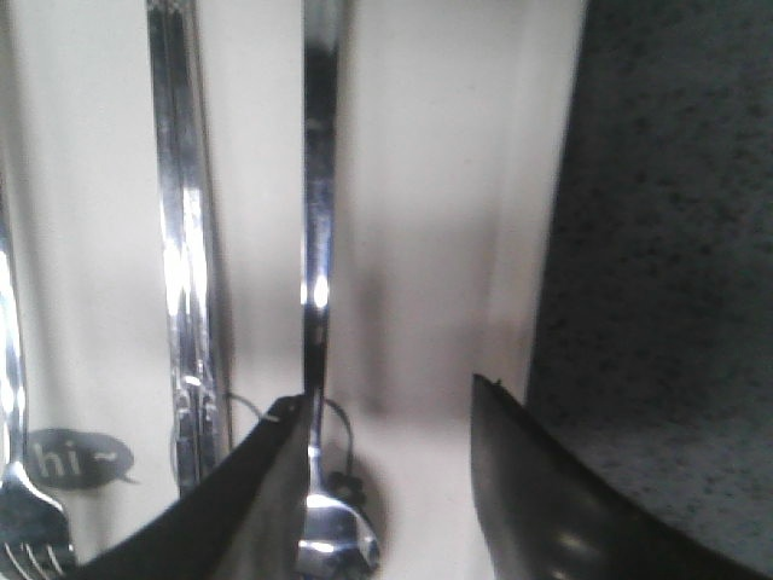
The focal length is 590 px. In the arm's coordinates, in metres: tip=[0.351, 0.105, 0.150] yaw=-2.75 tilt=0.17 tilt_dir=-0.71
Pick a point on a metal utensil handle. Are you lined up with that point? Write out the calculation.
Metal utensil handle: pixel (184, 175)
Going straight down, the gripper lands at: (406, 372)
Error right in the image ≈ -0.051 m
Error up in the image ≈ 0.050 m
Image right, in the arm's axes = (cos(yaw), sin(yaw)) = (cos(-2.75), sin(-2.75)) = (-0.924, -0.382)
Image up, in the arm's axes = (-sin(yaw), cos(yaw)) = (0.382, -0.924)
Move = error right · image right + error up · image up = -0.051 · (-0.924, -0.382) + 0.050 · (0.382, -0.924) = (0.066, -0.027) m
New position = tip + move = (0.351, 0.105) + (0.066, -0.027) = (0.417, 0.078) m
Distance to move = √(0.066² + (-0.027)²) = 0.071 m
Lined up (within 0.02 m)? 0.071 ≥ 0.02, so no
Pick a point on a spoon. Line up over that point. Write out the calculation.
Spoon: pixel (339, 544)
Going straight down, the gripper lands at: (406, 372)
Error right in the image ≈ -0.019 m
Error up in the image ≈ -0.049 m
Image right, in the arm's axes = (cos(yaw), sin(yaw)) = (cos(-2.75), sin(-2.75)) = (-0.924, -0.382)
Image up, in the arm's axes = (-sin(yaw), cos(yaw)) = (0.382, -0.924)
Move = error right · image right + error up · image up = -0.019 · (-0.924, -0.382) + (-0.049) · (0.382, -0.924) = (-0.001, 0.053) m
New position = tip + move = (0.351, 0.105) + (-0.001, 0.053) = (0.350, 0.158) m
Distance to move = √((-0.001)² + 0.053²) = 0.053 m
Lined up before the move (within 0.02 m)? 0.053 ≥ 0.02, so no
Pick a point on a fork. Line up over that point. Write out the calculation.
Fork: pixel (36, 552)
Going straight down, the gripper lands at: (406, 372)
Error right in the image ≈ -0.097 m
Error up in the image ≈ -0.046 m
Image right, in the arm's axes = (cos(yaw), sin(yaw)) = (cos(-2.75), sin(-2.75)) = (-0.924, -0.382)
Image up, in the arm's axes = (-sin(yaw), cos(yaw)) = (0.382, -0.924)
Move = error right · image right + error up · image up = -0.097 · (-0.924, -0.382) + (-0.046) · (0.382, -0.924) = (0.072, 0.080) m
New position = tip + move = (0.351, 0.105) + (0.072, 0.080) = (0.423, 0.185) m
Distance to move = √(0.072² + 0.080²) = 0.108 m
Lined up before the move (within 0.02 m)? 0.108 ≥ 0.02, so no
